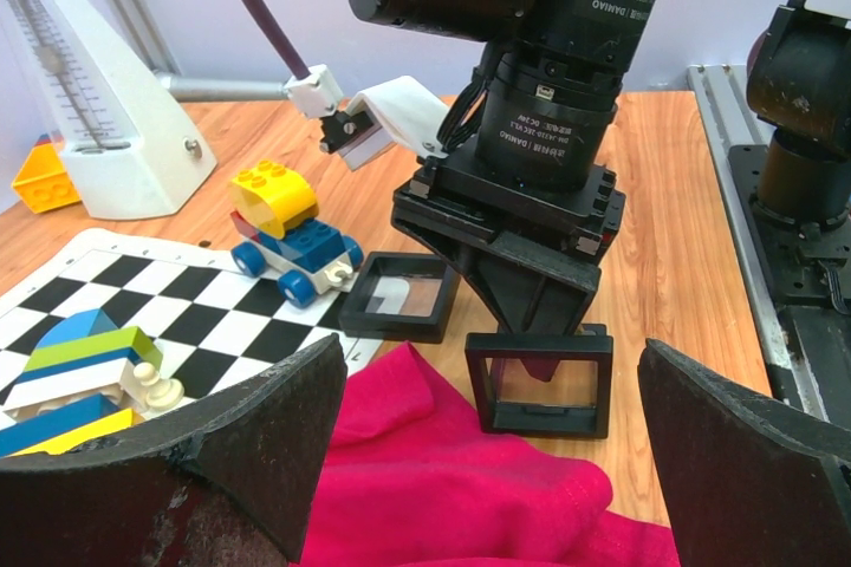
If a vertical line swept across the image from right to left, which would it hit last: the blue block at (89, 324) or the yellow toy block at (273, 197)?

The blue block.

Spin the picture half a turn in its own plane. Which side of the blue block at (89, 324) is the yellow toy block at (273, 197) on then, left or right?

Left.

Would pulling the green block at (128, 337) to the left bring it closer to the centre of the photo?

No.

